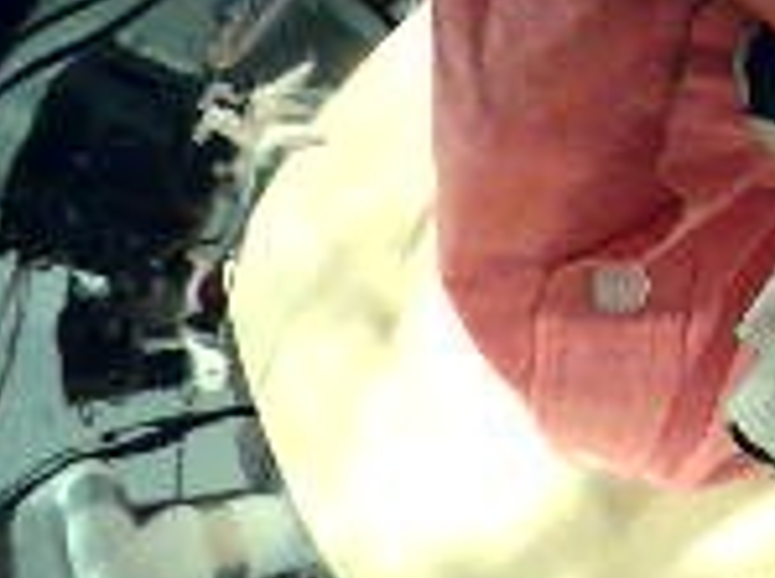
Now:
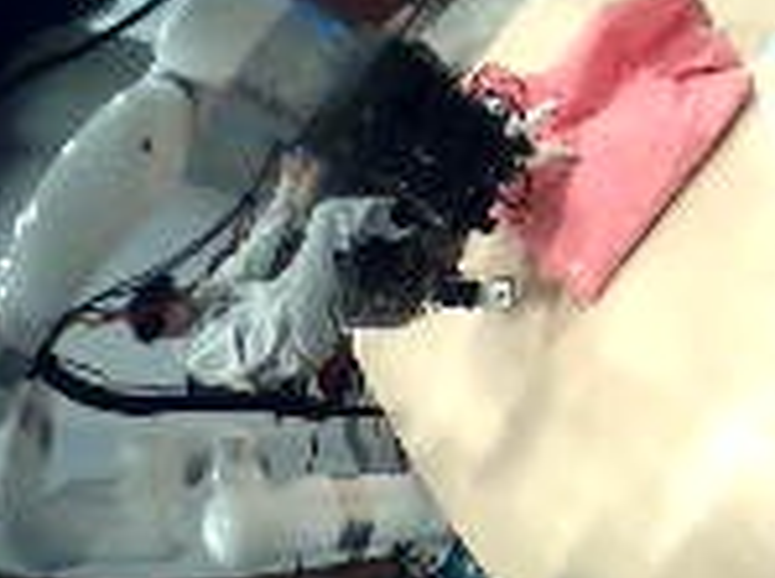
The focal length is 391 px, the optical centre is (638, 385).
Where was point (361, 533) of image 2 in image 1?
[235, 577]
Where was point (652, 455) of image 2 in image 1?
out of view
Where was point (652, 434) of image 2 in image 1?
out of view
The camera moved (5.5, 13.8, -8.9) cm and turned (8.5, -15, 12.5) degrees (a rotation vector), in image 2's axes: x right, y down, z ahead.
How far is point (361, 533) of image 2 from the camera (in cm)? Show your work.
Match in image 1: (235, 577)
Lens distortion: too large to triangulate
Depth ≈ 40.0 cm
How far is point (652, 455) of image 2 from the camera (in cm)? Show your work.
Match in image 1: out of view, so can't triangulate
Depth ≈ 32.2 cm
